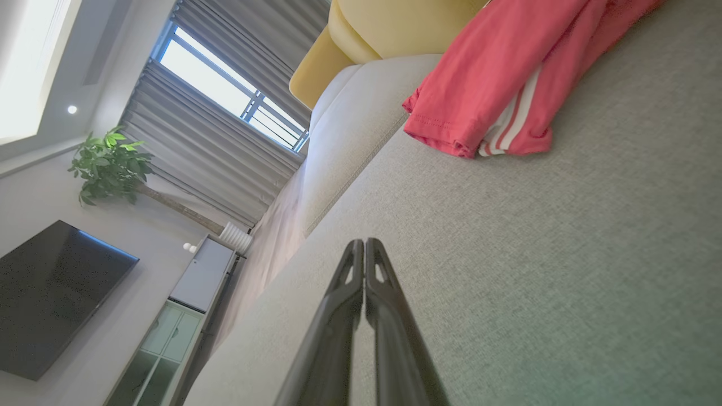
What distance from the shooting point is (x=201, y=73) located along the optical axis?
3.316 m

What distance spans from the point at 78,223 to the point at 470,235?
3463mm

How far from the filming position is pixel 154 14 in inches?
109.37

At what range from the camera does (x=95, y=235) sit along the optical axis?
2443mm

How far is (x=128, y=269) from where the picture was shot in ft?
7.808

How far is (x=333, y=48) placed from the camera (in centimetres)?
238.5

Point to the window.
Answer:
(225, 101)

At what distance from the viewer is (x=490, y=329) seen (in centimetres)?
14.8

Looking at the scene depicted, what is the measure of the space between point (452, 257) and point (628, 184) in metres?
0.099

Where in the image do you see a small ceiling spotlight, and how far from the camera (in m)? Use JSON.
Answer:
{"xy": [71, 109], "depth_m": 2.768}

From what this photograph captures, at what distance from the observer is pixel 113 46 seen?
2.781m

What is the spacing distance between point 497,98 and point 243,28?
3.778 meters

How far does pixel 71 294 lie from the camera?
1941 millimetres

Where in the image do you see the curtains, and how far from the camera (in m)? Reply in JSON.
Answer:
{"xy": [186, 130], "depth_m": 3.434}

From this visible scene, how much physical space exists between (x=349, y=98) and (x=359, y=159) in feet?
1.799

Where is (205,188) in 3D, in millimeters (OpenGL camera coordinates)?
(-2142, 493, -3779)

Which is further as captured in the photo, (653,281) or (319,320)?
(653,281)

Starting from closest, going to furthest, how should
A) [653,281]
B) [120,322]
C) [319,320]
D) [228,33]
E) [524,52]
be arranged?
[319,320] < [653,281] < [524,52] < [120,322] < [228,33]

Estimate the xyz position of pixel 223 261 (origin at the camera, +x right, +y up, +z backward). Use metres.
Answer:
(-1.434, -0.382, -2.853)

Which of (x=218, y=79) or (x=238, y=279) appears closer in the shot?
(x=238, y=279)
